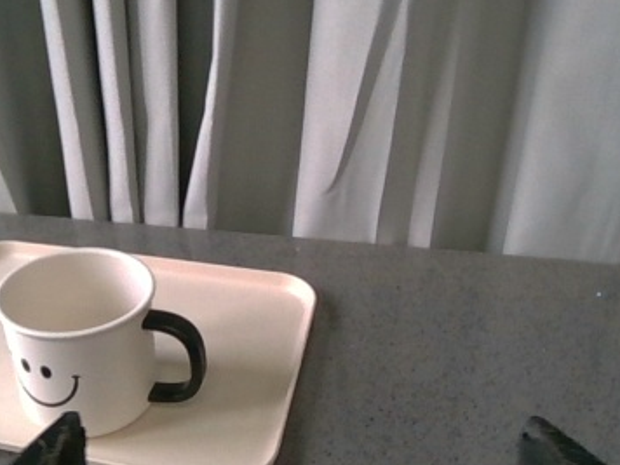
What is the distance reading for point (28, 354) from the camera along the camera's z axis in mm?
371

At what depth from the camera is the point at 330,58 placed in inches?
21.45

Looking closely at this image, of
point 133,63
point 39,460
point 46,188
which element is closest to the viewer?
point 39,460

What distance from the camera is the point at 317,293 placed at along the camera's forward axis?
57.0 cm

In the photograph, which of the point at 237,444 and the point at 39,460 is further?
the point at 237,444

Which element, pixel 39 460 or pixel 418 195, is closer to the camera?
pixel 39 460

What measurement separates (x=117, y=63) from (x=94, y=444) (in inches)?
12.59

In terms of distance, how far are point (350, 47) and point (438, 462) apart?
30.3 centimetres

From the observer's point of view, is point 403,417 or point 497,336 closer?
point 403,417

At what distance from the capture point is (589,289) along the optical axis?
59.3 cm

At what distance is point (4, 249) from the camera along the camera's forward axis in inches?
23.40

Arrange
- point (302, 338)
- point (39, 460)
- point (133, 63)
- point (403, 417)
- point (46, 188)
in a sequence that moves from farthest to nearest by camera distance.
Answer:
point (46, 188) → point (133, 63) → point (302, 338) → point (403, 417) → point (39, 460)

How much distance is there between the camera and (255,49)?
1.889ft

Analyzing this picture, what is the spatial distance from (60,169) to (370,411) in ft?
1.321

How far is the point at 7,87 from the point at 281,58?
0.841 ft

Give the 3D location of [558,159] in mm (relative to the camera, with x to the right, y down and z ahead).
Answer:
(197, -58, 579)

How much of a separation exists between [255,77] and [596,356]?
1.125 ft

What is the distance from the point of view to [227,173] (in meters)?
0.635

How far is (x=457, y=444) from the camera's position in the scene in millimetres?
426

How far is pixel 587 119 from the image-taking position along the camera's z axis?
55.4 centimetres

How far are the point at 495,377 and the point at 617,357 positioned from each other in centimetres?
9.8

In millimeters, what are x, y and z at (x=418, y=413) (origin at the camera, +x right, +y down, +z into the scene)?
(70, 117, 449)

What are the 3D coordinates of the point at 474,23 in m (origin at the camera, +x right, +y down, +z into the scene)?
(0.122, -0.156, 0.542)
